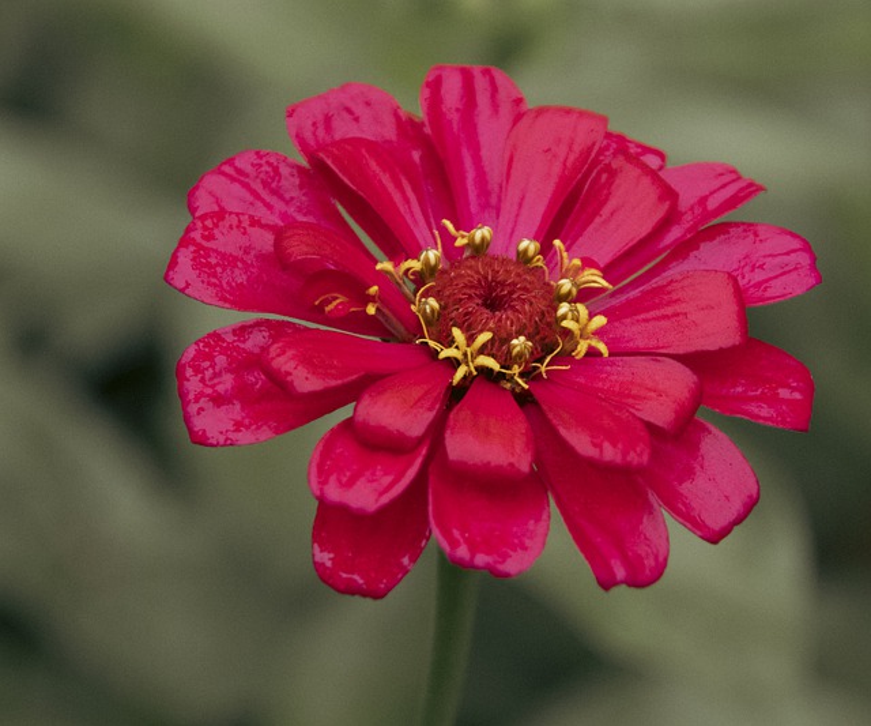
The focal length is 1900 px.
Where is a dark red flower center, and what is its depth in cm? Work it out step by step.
Pixel: (497, 307)
Endpoints: (433, 285), (557, 327)
Size in pixels = √((557 − 433)² + (327 − 285)²) = 131 px
Actual size ≈ 1.3 cm
Distance from the camera = focal length × actual size ÷ size in pixels = 1900 × 1.3 ÷ 131 = 18.9 cm
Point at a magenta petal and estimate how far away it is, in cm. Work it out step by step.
Pixel: (604, 514)
Endpoints: (530, 412), (656, 579)
Size in pixels = √((656 − 530)² + (579 − 412)²) = 209 px
Actual size ≈ 1.9 cm
Distance from the camera = focal length × actual size ÷ size in pixels = 1900 × 1.9 ÷ 209 = 17.3 cm
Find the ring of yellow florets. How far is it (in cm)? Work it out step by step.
Pixel: (500, 308)
Endpoints: (374, 292), (600, 327)
Size in pixels = √((600 − 374)² + (327 − 292)²) = 229 px
Actual size ≈ 2.3 cm
Distance from the camera = focal length × actual size ÷ size in pixels = 1900 × 2.3 ÷ 229 = 19.1 cm
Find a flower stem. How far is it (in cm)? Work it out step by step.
Pixel: (449, 643)
Endpoints: (440, 725), (459, 567)
Size in pixels = √((459 − 440)² + (725 − 567)²) = 159 px
Actual size ≈ 1.5 cm
Distance from the camera = focal length × actual size ÷ size in pixels = 1900 × 1.5 ÷ 159 = 17.9 cm
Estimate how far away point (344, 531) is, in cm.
16.7
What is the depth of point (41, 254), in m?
0.241
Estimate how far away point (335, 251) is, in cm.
17.6
